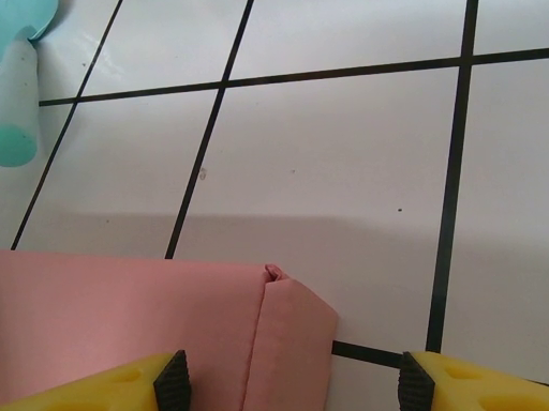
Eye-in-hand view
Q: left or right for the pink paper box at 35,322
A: left
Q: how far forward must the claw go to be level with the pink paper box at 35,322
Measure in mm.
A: 26
